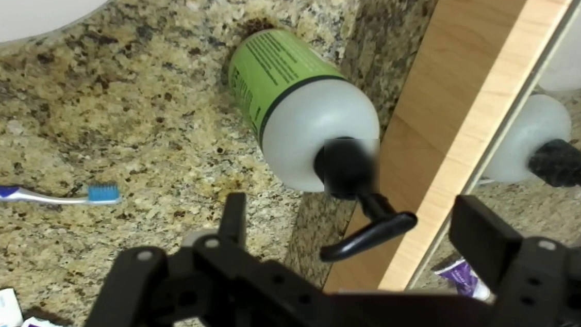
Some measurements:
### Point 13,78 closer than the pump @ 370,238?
No

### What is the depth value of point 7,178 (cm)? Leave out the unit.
27.5

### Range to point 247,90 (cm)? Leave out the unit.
23.3

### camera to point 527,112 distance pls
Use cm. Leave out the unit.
23.2

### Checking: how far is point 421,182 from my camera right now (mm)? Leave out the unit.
231

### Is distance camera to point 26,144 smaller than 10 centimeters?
No

